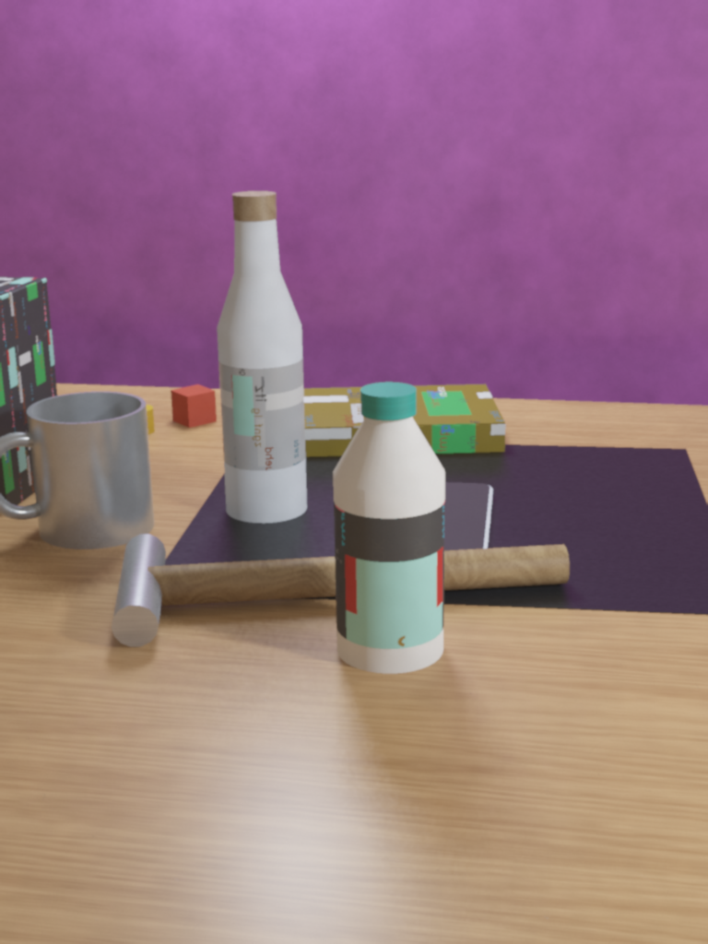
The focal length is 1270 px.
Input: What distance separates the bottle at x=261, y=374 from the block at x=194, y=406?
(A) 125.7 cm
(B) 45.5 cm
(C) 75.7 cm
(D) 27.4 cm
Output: (D) 27.4 cm
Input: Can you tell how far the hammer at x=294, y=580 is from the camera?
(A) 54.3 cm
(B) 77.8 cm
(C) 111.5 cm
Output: (B) 77.8 cm
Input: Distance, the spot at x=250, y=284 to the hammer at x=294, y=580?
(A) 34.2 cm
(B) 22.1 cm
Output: (B) 22.1 cm
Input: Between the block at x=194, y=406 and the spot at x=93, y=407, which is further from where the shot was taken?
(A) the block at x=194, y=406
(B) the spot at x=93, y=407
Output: (A) the block at x=194, y=406
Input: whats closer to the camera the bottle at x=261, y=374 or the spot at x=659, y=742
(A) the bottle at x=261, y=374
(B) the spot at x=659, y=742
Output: (B) the spot at x=659, y=742
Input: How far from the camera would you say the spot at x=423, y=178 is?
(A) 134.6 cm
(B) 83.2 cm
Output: (A) 134.6 cm
